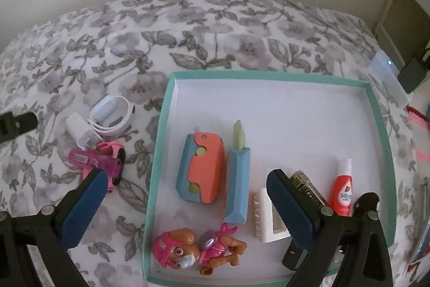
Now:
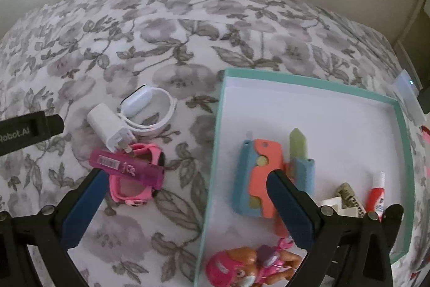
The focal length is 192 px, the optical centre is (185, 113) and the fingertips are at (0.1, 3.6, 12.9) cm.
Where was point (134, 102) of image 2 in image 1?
[100, 109]
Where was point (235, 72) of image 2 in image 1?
[182, 75]
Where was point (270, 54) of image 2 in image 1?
[224, 53]
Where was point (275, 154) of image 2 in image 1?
[213, 144]
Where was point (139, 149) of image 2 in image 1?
[104, 147]
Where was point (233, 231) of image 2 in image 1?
[181, 215]
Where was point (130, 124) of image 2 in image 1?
[97, 127]
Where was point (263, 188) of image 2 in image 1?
[202, 175]
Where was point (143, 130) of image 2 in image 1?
[106, 131]
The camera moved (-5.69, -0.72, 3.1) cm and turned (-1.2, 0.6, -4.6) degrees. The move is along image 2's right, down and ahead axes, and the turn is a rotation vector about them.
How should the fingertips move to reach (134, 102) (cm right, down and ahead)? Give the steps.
Same point in image 1: (100, 109)
Lens distortion: too large to triangulate
Depth by eye: about 19.2 cm
Right of the camera = (x - centre x) * depth / focal length = (134 - 185) * 19.2 / 192 = -5.1 cm
Down from the camera = (y - centre y) * depth / focal length = (102 - 113) * 19.2 / 192 = -1.1 cm
Offset = (right, down, depth) - fingertips = (-5.1, -1.1, 19.2) - (0.1, 3.6, 12.9) = (-5.2, -4.7, 6.3) cm
Between the fingers? no
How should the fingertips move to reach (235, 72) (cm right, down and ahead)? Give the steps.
Same point in image 1: (182, 75)
Lens distortion: small
With the camera's turn undone = (182, 75) rotated by (1.2, -0.6, 4.6) degrees = (183, 71)
Shift in x = 183 - 235 = -52 px
Pixels from centre = 183 - 185 = -2 px
Depth = (focal length * move right - pixels from centre * move ahead) / shift = (192 * (-5.69) - (-2) * 3.1) / (-52) = (-1092.48 - (-6.2)) / (-52) = -1086.28 / (-52) = 20.9 cm
Right of the camera: about 5.6 cm
Down from the camera: about -4.7 cm
Offset = (right, down, depth) - fingertips = (5.6, -4.7, 20.9) - (0.1, 3.6, 12.9) = (5.5, -8.3, 8.0) cm
Between the fingers? no
